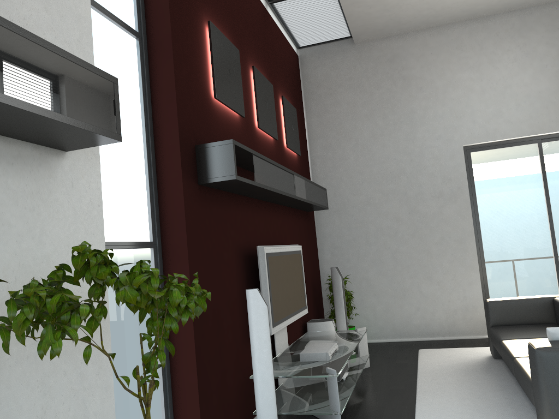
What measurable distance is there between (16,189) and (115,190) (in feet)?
3.31

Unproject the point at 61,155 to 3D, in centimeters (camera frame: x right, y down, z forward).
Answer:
(-102, -25, 226)

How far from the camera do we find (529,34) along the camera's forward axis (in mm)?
6733

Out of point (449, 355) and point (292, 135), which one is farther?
point (292, 135)

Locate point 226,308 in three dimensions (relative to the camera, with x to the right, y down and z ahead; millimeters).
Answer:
(-424, 790, 3858)

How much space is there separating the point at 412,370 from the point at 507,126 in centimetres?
368

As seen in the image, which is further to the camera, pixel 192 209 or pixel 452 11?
pixel 452 11

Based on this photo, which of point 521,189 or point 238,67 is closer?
point 238,67

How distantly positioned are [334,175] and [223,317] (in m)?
4.07

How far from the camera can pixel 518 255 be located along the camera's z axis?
22.0 feet

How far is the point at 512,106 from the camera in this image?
22.1 ft

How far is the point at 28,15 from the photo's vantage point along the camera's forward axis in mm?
2158

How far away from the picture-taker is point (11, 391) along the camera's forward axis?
1846mm

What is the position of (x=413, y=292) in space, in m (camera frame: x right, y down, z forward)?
(1.93, 1.20, 6.96)

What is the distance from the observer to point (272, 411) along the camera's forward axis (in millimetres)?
3514

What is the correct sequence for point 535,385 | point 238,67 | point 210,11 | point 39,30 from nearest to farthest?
point 39,30 < point 535,385 < point 210,11 < point 238,67

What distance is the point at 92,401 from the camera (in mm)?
2266

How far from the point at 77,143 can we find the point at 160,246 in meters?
1.36

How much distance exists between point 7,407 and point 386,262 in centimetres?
588

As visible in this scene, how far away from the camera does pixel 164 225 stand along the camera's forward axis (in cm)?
341

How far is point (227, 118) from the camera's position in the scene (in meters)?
4.38

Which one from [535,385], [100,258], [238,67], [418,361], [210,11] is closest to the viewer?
[100,258]

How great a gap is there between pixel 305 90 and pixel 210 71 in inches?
146
